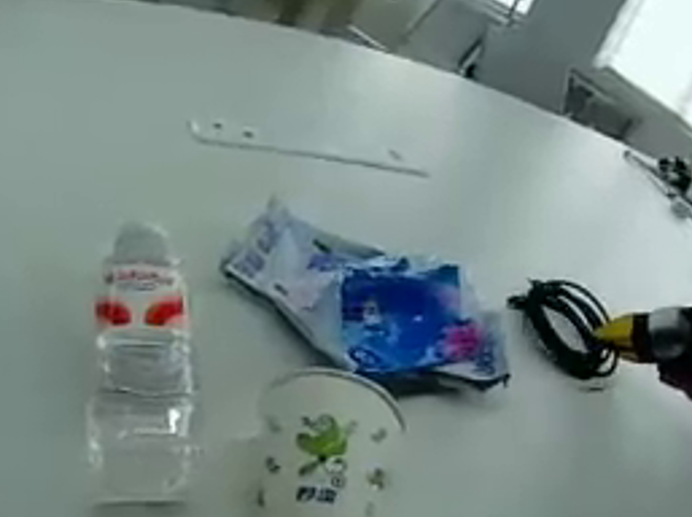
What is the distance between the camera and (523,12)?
3221 mm

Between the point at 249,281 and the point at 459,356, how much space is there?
0.500ft

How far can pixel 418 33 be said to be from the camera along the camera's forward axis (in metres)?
2.12

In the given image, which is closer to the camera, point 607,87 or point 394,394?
point 394,394

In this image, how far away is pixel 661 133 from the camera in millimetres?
2435

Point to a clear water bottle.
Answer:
[144, 389]

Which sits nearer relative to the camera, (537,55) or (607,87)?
(537,55)

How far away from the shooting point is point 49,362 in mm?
277

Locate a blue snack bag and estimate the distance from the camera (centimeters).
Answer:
(367, 300), 37.0 centimeters

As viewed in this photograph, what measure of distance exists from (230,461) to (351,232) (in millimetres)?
276

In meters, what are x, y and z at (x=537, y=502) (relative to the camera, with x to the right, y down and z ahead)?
(0.126, 0.154, 0.329)

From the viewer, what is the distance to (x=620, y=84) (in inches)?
103.67

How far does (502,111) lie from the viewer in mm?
1224

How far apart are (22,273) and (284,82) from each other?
0.55m

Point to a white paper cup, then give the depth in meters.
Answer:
(324, 475), 0.225 meters

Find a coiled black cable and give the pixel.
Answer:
(556, 321)

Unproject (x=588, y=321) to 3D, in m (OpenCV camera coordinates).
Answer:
(0.240, 0.056, 0.524)

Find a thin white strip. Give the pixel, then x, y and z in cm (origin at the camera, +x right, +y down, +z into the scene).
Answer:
(310, 144), at (-3.9, -13.0, 63.4)

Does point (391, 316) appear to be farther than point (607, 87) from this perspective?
No

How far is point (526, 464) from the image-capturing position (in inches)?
13.87

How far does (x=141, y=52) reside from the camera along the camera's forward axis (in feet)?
2.34

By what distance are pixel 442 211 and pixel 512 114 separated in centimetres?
75.1
